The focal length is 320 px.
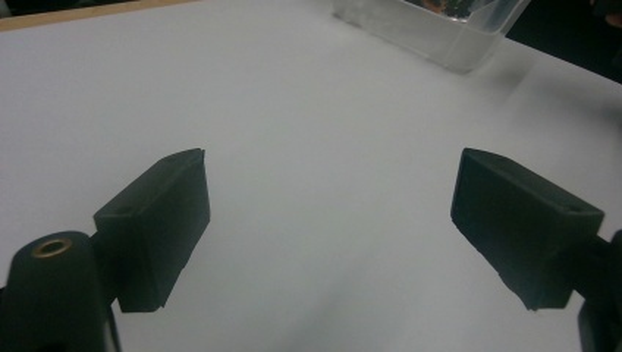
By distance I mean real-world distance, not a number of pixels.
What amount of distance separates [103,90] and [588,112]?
1.715 feet

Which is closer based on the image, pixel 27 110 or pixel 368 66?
pixel 27 110

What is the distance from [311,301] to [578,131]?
0.362 m

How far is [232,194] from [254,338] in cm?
8.9

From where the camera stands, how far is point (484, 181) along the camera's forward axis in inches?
3.37

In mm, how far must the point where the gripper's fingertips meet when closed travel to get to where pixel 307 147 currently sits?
145

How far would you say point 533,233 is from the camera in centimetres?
7.2

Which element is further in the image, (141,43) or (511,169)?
(141,43)

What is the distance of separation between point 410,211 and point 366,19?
31.5 centimetres

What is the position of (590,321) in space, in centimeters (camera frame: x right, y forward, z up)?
(5.3, 6.1, -2.8)

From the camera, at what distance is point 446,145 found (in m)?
0.285

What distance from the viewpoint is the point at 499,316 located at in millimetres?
180

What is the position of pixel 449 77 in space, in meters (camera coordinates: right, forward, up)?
(0.168, 0.385, 0.121)

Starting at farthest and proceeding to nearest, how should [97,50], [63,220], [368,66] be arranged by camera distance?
[368,66], [97,50], [63,220]

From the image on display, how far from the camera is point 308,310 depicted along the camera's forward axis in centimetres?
16.4

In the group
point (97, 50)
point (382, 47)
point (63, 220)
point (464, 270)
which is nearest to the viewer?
point (63, 220)

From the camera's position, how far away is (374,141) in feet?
0.891

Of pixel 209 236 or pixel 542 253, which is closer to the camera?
pixel 542 253

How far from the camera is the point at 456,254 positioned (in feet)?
0.671

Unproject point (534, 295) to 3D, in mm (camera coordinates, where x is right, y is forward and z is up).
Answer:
(51, 73, -27)

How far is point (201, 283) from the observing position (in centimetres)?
16.4

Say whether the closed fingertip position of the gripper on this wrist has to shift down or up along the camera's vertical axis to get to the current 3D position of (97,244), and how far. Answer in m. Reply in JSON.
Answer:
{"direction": "down", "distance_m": 0.019}

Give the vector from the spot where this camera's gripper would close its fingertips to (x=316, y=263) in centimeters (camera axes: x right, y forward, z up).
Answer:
(-0.2, 7.5, -5.5)

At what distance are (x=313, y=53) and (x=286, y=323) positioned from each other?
30.1 centimetres

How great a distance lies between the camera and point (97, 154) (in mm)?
211

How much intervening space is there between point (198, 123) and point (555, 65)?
1.712 ft

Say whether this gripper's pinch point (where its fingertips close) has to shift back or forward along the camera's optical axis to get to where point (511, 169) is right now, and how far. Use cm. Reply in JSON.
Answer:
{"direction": "back", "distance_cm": 2.5}
